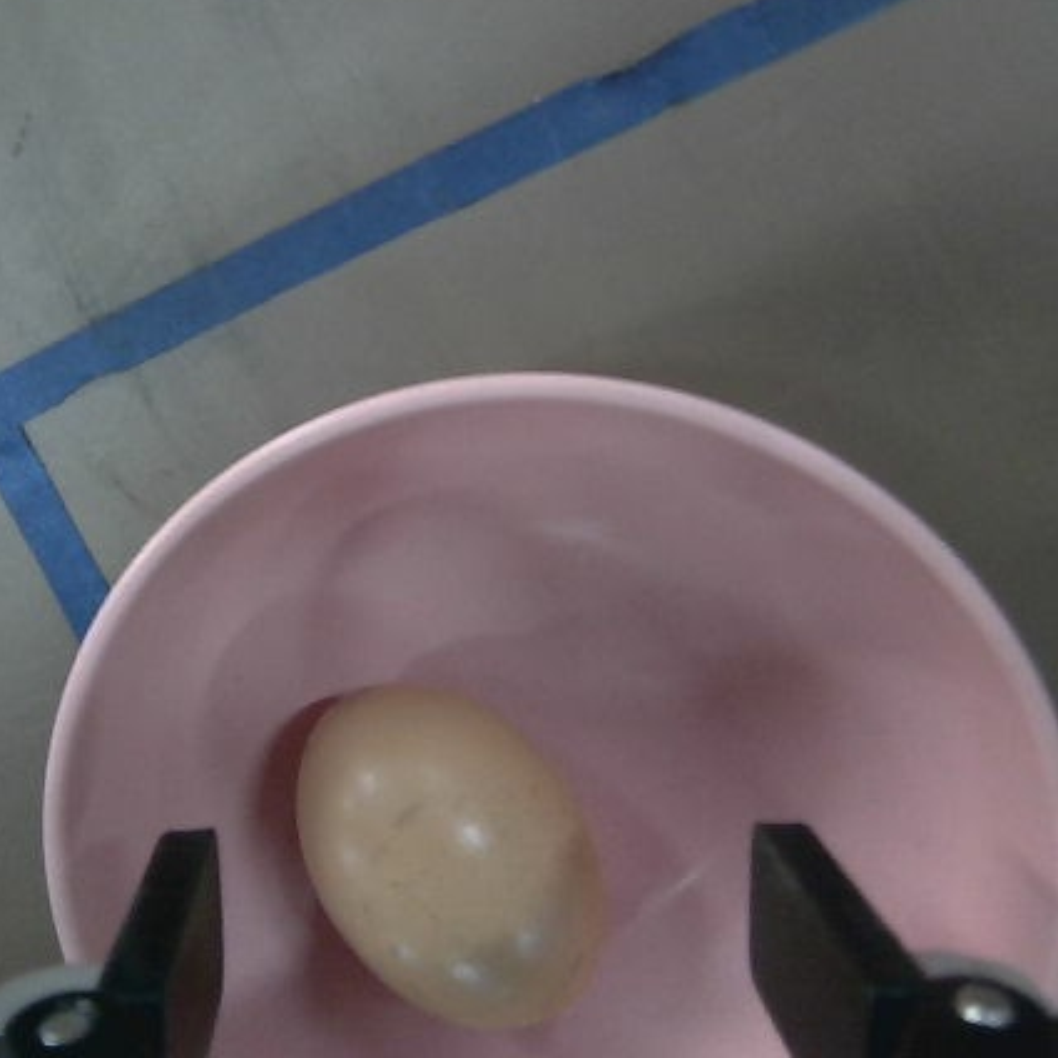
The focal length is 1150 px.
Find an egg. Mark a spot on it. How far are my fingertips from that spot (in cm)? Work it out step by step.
Where the fingertips would meet: pixel (479, 878), depth ≈ 16.0 cm
Egg: pixel (446, 845), depth ≈ 17.1 cm
Ahead = object depth − fingertip depth = 17.1 − 16.0 = 1.1 cm
Right of the fingertips ≈ -0.4 cm
Down from the fingertips ≈ -0.1 cm
Total distance = √(ahead² + right² + down²) = √(1.1² + (-0.4)² + (-0.1)²) = 1.2 cm
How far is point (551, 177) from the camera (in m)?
0.181
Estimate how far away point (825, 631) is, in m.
0.170
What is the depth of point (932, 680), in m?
0.157
